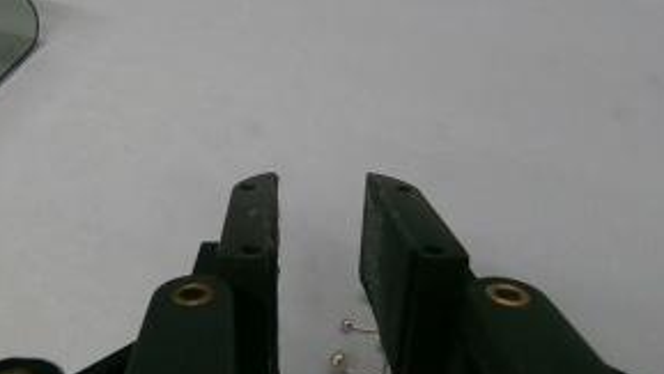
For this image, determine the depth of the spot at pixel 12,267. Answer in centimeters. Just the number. 15.3
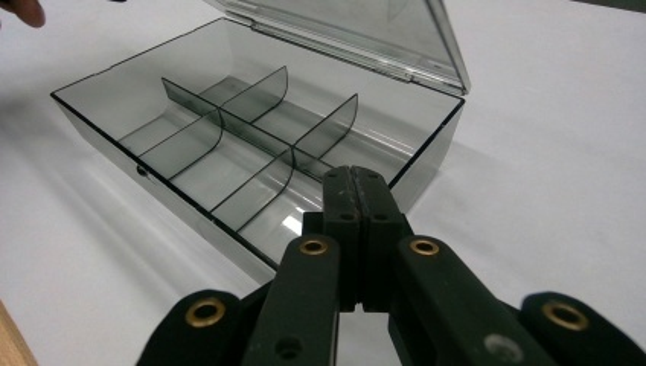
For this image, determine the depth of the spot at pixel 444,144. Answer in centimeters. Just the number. 16.7
